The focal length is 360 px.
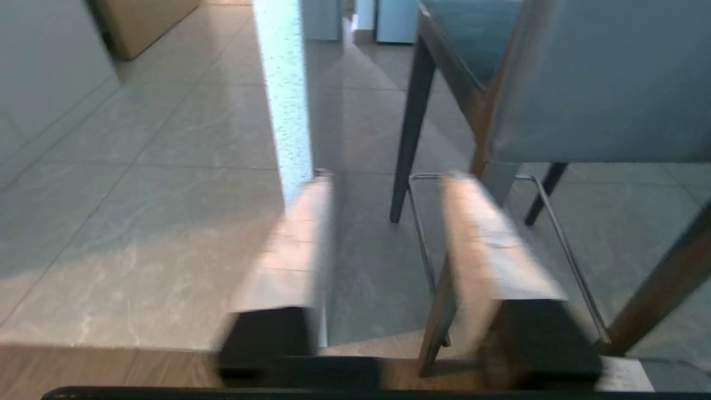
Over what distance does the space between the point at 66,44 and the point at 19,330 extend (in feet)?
3.384

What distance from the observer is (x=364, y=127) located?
1368 millimetres

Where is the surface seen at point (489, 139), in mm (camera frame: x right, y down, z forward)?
(129, -63, 349)

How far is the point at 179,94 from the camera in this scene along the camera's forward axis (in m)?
1.504

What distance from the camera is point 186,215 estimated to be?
3.281 ft

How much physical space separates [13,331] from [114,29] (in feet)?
4.765

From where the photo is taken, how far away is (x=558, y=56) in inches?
10.38

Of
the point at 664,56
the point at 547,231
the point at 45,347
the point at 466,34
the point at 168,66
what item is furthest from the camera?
the point at 168,66

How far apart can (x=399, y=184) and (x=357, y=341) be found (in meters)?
0.385

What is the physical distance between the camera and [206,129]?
1.318 m

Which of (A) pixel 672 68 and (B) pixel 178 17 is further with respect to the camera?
(B) pixel 178 17

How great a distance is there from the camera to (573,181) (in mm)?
1155

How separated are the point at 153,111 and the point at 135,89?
239 mm

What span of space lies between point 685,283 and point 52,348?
1133mm

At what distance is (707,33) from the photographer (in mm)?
252

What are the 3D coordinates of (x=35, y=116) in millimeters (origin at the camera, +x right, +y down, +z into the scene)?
(-1049, -284, 1146)

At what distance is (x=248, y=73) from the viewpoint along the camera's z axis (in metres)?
1.681

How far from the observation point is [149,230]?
0.951m

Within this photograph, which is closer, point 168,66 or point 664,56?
point 664,56

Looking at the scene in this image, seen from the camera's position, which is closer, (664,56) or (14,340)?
(664,56)

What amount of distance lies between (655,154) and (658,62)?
0.338ft

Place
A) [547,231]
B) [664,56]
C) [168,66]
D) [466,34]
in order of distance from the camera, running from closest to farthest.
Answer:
[664,56]
[466,34]
[547,231]
[168,66]

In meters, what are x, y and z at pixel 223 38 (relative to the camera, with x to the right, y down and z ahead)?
(-0.752, -0.936, 1.997)
